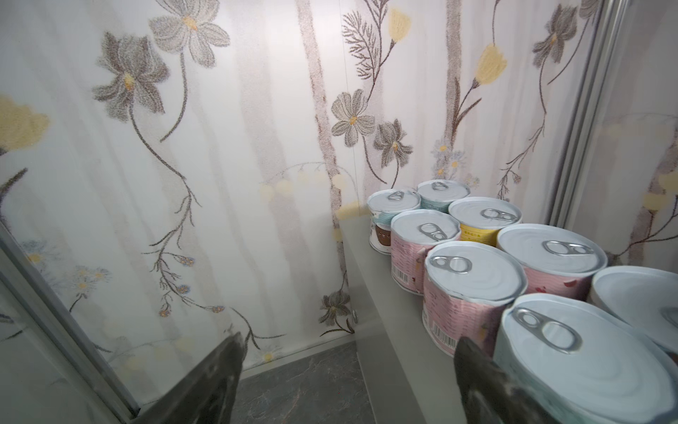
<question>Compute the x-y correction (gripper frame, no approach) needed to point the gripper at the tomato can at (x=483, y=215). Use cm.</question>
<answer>It's 15.9 cm right and 3.9 cm down in the gripper's frame.</answer>
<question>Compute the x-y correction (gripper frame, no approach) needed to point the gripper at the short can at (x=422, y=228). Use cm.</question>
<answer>To line the gripper up with the short can at (x=422, y=228) in its own frame, it should move 8.5 cm right and 4.5 cm down.</answer>
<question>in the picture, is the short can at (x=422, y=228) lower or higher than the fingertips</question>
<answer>The short can at (x=422, y=228) is higher in the picture.</answer>
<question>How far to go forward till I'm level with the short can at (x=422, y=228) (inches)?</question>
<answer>6.2 in more.</answer>
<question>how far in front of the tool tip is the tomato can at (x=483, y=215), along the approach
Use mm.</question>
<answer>The tomato can at (x=483, y=215) is 175 mm ahead.</answer>
